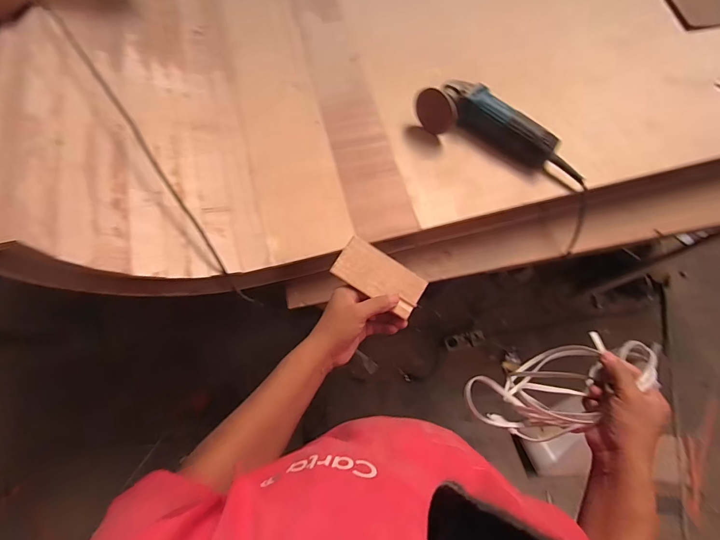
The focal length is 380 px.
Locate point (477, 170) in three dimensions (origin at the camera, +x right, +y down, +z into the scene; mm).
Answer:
(231, -196, 740)

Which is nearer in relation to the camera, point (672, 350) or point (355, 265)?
point (355, 265)

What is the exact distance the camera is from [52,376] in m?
1.637

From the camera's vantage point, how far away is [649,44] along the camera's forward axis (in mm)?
799

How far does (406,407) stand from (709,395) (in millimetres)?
1108

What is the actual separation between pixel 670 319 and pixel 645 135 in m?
1.041

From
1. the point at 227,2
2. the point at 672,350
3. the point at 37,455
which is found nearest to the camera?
the point at 227,2

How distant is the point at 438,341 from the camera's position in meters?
1.508

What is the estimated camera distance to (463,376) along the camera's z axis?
1.459 meters

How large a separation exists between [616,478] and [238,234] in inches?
25.71

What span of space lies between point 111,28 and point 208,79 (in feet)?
0.644

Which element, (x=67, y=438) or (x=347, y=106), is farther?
(x=67, y=438)

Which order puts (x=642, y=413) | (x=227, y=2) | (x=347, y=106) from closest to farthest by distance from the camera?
(x=642, y=413)
(x=347, y=106)
(x=227, y=2)

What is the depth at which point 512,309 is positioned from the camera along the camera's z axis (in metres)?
1.507

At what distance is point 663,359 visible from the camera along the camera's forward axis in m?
1.467

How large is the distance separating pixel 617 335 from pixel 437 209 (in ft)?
4.058

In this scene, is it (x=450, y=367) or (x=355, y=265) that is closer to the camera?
(x=355, y=265)

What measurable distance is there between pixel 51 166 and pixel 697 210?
122.1 centimetres

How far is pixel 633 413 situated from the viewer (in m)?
0.434

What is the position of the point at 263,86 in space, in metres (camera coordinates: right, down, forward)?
(-0.214, -0.408, 0.837)

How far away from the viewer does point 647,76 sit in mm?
782

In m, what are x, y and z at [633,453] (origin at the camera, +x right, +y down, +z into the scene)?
(0.310, 0.209, 0.427)

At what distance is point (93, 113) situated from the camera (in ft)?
2.110
